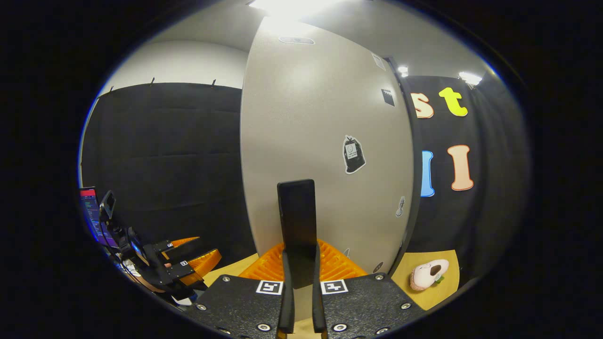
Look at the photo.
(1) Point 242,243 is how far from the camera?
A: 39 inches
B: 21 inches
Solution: A
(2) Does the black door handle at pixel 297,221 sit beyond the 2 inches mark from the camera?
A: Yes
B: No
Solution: A
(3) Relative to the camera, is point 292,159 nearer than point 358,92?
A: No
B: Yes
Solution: B
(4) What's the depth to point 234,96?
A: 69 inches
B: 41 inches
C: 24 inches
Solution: B
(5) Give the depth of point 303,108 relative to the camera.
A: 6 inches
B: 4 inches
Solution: A
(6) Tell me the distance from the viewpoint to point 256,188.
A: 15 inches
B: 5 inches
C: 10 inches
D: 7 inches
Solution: B
